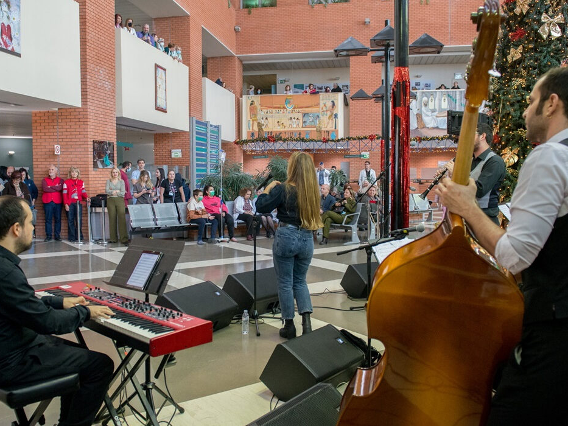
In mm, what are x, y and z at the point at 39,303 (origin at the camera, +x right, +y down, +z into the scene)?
(-1141, 423, 2308)

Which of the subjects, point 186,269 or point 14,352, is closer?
point 14,352

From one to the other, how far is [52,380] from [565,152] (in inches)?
90.2

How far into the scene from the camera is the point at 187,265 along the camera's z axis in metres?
8.01

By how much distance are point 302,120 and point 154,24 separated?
7384mm

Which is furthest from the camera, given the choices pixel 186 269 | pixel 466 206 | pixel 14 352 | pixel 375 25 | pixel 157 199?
pixel 375 25

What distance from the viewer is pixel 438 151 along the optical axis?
21368 mm

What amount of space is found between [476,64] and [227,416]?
244 cm

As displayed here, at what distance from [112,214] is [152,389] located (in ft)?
25.3

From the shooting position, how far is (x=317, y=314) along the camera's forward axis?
534 cm

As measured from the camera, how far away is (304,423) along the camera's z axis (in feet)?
7.48

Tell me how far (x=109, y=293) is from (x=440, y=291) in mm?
2186

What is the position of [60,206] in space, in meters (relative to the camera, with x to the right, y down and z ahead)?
(-4.86, -0.14, 10.77)

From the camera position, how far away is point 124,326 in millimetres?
2459

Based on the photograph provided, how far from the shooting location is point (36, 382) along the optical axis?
231cm

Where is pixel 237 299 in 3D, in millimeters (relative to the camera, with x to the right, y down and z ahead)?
(-475, 876, 5063)

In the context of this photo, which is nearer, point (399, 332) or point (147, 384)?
point (399, 332)

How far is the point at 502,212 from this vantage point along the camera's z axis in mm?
3511

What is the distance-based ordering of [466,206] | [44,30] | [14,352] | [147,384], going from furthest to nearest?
[44,30]
[147,384]
[14,352]
[466,206]

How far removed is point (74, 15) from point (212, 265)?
633 centimetres

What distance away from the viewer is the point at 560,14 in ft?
12.2

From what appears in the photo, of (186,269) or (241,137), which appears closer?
(186,269)

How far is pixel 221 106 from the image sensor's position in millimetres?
18797
